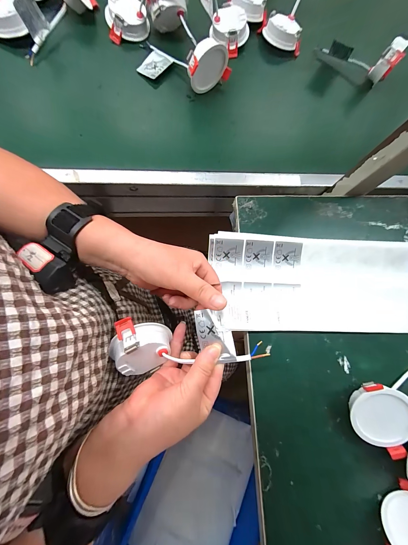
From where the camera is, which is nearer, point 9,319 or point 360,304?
point 9,319

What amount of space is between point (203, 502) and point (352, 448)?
0.879 meters

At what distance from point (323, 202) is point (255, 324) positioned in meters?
0.219

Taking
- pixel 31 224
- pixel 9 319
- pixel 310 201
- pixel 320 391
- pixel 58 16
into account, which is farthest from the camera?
pixel 58 16

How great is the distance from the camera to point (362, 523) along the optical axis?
27.1cm

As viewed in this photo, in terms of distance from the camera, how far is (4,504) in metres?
0.129

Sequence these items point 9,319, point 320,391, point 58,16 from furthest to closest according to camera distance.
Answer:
point 58,16 > point 320,391 > point 9,319

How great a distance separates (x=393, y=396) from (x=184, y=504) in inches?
38.88

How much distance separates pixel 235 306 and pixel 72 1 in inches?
21.84

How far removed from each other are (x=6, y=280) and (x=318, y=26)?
70.0 centimetres

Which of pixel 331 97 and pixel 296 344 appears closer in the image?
pixel 296 344

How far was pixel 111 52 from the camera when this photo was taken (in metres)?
0.405

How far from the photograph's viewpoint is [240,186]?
0.370 metres

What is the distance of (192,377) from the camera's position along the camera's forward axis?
8.74 inches

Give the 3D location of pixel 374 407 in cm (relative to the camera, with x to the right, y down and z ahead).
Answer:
(20.5, 16.2, 26.3)

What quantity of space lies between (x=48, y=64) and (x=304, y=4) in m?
0.478

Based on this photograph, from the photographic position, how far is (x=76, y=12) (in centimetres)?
38.7

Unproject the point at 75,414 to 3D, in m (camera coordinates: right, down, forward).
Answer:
(-0.100, 0.112, 0.180)

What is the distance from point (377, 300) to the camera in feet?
1.029

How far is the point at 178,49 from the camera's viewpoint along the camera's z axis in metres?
0.391

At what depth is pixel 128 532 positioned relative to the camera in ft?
2.500

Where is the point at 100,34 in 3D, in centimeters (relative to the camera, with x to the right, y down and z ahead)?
(-18.3, -42.5, 40.8)

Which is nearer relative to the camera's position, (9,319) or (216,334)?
(9,319)
